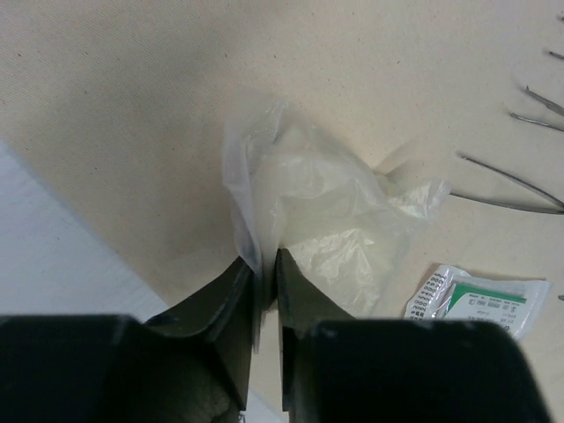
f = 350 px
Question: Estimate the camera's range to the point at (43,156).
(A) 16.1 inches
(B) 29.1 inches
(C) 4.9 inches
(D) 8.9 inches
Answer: (C) 4.9 inches

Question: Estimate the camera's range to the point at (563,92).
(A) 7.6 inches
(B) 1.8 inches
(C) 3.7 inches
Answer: (A) 7.6 inches

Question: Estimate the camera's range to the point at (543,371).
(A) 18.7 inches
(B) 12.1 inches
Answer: (B) 12.1 inches

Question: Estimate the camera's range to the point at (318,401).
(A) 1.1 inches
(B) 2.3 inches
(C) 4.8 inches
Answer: (A) 1.1 inches

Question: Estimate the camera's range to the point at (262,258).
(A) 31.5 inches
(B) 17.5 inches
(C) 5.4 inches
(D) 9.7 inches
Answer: (C) 5.4 inches

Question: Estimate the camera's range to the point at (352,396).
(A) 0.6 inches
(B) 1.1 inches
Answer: (B) 1.1 inches

